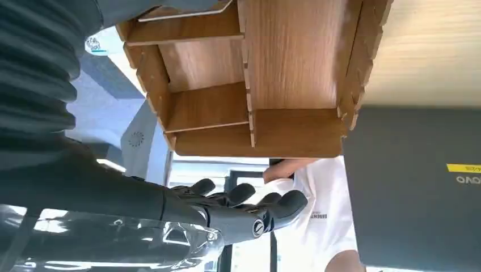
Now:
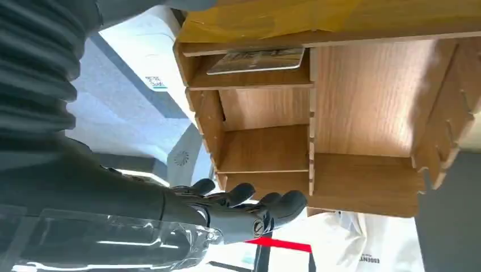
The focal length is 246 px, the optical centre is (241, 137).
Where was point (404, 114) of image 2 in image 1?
[328, 67]
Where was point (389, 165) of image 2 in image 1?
[319, 115]
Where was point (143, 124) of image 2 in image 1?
[90, 107]
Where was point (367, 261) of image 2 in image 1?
[316, 218]
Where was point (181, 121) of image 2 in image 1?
[133, 101]
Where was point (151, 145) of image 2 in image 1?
[103, 129]
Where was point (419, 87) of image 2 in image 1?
[337, 43]
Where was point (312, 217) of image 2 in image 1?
[269, 184]
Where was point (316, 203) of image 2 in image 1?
[258, 153]
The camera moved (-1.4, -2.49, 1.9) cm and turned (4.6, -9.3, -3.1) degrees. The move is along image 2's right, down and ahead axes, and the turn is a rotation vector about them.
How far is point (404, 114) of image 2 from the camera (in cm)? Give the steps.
Same point in image 1: (328, 67)
Lens distortion: small
Corrected for the turn = (328, 67) rotated by (-4.6, 9.3, 3.1) degrees = (377, 90)
Shift in x = 377 - 404 = -27 px
Pixels from centre = 377 - 241 = 136 px
Depth = (focal length · move right - pixels from centre · move ahead) / shift = (246 · (-1.4) - 136 · 1.9) / (-27) = (-344.4 - 258.4) / (-27) = -602.8 / (-27) = 22.3 cm
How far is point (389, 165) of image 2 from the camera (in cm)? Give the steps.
Same point in image 1: (319, 115)
Lens distortion: small
Corrected for the turn = (319, 115) rotated by (-4.6, 9.3, 3.1) degrees = (366, 140)
Shift in y = 140 - 165 = -25 px
Pixels from centre = 140 - 137 = 3 px
Depth = (focal length · move down - pixels from centre · move ahead) / shift = (246 · (-2.49) - 3 · 1.9) / (-25) = (-612.54 - 5.7) / (-25) = -618.24 / (-25) = 24.7 cm
